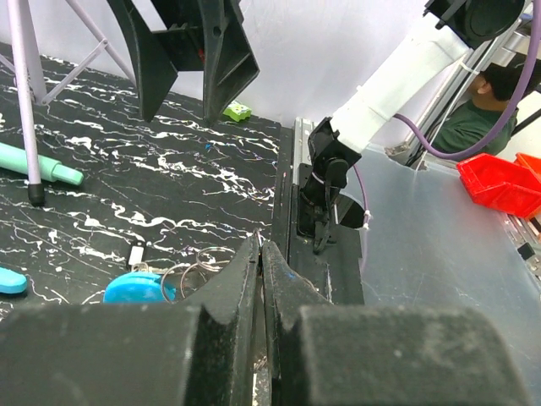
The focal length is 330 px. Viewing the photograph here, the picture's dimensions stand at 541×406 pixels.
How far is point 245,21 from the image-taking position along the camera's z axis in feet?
2.228

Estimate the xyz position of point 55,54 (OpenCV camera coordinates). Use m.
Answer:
(-0.483, -0.349, 0.757)

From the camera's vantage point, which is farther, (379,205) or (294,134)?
(294,134)

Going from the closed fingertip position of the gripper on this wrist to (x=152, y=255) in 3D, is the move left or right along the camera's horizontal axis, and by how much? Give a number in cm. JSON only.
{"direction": "left", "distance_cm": 14.9}

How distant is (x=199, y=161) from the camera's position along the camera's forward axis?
0.612m

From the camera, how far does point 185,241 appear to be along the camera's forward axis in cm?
47.8

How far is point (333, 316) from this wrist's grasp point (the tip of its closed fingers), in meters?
0.117

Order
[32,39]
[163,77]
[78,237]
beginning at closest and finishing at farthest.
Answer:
[163,77] → [78,237] → [32,39]

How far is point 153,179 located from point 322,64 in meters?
0.451

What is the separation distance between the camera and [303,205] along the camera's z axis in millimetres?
595

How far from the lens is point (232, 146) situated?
675 mm

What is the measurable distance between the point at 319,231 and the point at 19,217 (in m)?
0.432

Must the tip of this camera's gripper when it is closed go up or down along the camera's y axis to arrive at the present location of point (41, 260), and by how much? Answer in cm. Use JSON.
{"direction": "down", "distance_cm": 4.9}

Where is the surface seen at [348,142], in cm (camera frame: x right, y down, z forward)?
(12.8, -9.6, 50.2)

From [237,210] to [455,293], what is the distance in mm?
394

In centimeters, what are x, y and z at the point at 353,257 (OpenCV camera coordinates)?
(14.8, 8.6, 54.9)

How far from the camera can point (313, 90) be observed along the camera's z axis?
2.536 ft

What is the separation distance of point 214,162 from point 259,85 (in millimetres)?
263

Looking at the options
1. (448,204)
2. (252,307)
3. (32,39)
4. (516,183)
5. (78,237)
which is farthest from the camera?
(516,183)

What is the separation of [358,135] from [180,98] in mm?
444

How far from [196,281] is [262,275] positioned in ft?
1.172

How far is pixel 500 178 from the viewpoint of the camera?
2.730 feet

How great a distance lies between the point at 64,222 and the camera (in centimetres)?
44.3

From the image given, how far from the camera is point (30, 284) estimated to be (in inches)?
14.76

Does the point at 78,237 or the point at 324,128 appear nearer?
the point at 78,237

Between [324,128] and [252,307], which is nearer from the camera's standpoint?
[252,307]

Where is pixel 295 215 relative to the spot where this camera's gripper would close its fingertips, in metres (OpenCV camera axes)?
(0.056, -0.001, 0.434)
